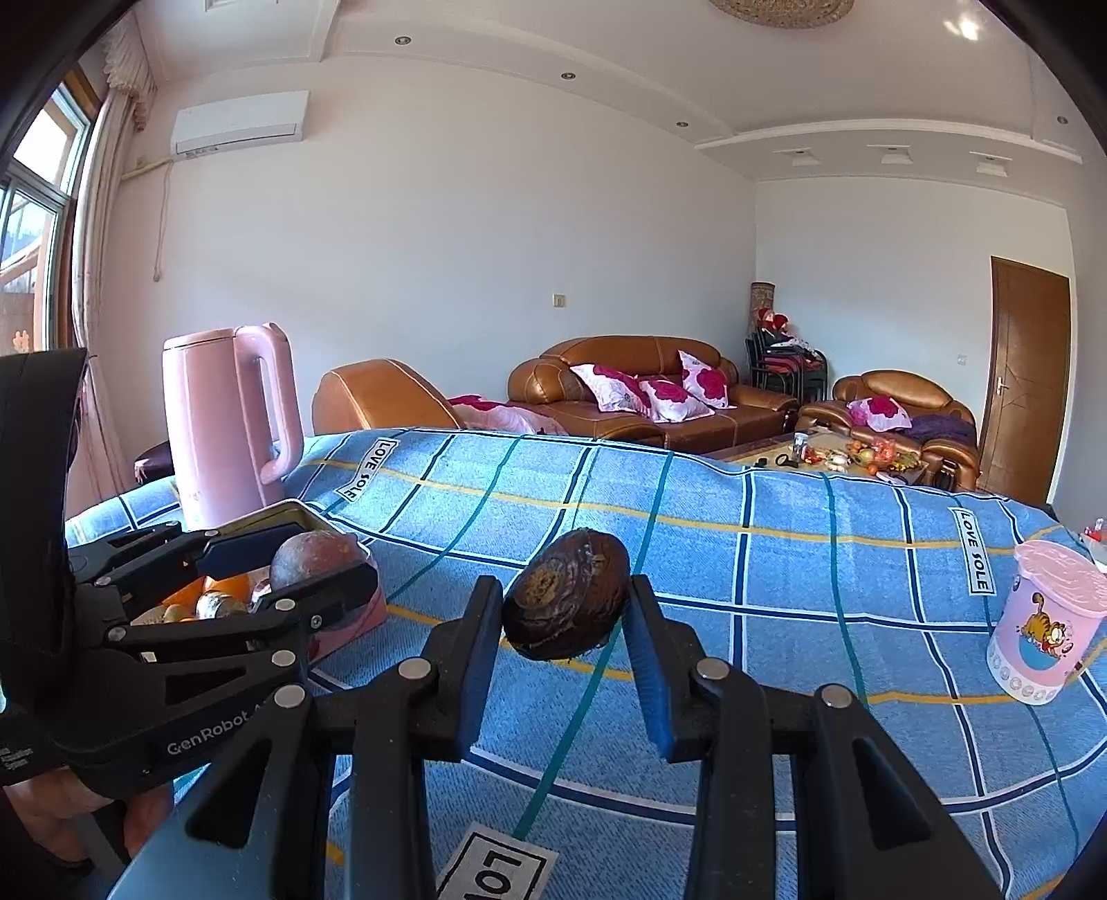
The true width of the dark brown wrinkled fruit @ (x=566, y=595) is 4 cm.
